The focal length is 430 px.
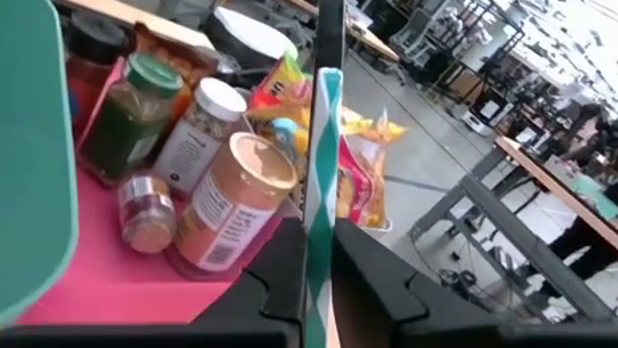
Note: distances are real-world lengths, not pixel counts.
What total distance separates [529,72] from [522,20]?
1.778ft

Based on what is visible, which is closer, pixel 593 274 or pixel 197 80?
pixel 197 80

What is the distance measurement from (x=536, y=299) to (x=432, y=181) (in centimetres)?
140.4

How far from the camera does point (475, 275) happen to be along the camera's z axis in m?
2.692

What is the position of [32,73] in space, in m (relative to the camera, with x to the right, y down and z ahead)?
(-0.181, -0.066, 0.263)

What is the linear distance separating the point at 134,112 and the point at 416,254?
241.5 centimetres

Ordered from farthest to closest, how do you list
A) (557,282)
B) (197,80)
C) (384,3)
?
1. (384,3)
2. (557,282)
3. (197,80)

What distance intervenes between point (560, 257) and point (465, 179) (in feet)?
1.983

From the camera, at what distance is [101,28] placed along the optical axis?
1.091ft

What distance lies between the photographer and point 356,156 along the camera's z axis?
0.357 metres

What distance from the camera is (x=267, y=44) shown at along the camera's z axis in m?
1.848

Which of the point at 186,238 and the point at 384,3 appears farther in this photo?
the point at 384,3

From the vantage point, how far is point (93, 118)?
1.099 feet

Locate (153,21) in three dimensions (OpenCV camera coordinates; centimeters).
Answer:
(-25.2, -24.7, 66.7)

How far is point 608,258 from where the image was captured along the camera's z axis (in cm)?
227.4

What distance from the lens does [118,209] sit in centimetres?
32.1

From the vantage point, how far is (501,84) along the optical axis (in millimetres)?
4774

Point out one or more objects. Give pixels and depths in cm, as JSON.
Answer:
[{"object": "spoon", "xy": [320, 80], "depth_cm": 9.5}]
